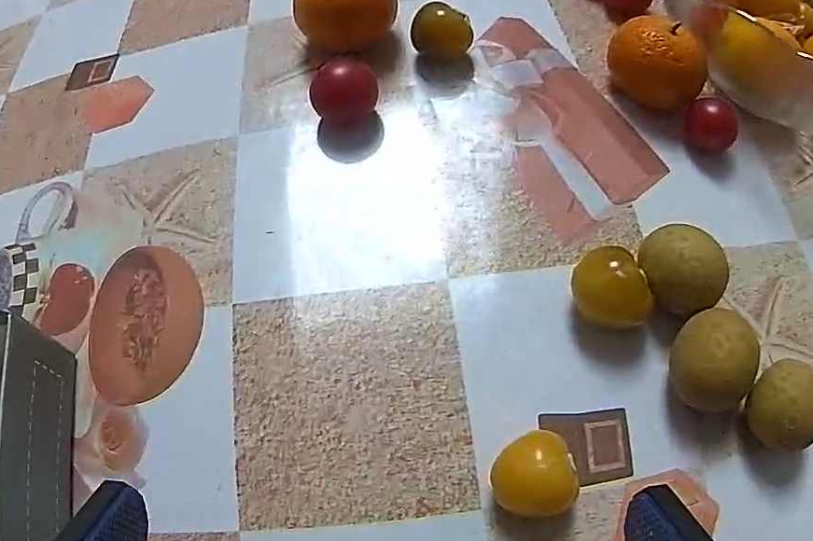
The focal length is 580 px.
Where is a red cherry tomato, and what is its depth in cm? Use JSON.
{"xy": [343, 91], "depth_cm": 17.7}
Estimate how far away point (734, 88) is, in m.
0.170
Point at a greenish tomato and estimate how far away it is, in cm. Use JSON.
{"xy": [440, 28], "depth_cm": 18.5}
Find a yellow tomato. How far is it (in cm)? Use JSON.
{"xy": [533, 473], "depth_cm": 12.8}
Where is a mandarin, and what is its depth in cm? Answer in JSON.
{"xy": [343, 6], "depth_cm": 18.2}
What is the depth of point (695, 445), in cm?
14.1
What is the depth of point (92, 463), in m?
0.153
